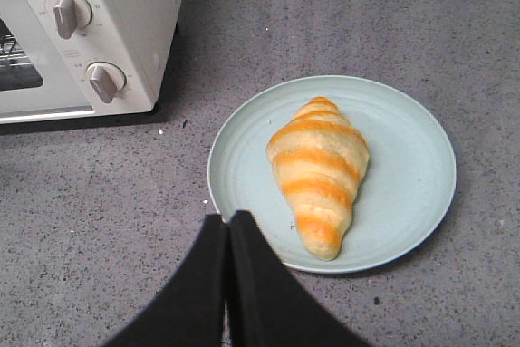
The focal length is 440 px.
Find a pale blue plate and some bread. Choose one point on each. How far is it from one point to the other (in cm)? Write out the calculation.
Pale blue plate: at (411, 190), depth ~ 36.1 cm
Bread: at (318, 175), depth ~ 34.3 cm
Offset across the image ~ 8.0 cm
Depth offset = 36.1 - 34.3 = 1.8 cm
Total distance = sqrt(offset across the image**2 + depth offset**2) = sqrt(8.0**2 + 1.8**2) = 8.2 cm
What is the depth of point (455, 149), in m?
0.383
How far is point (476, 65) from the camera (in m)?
0.443
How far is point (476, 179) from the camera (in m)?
0.361
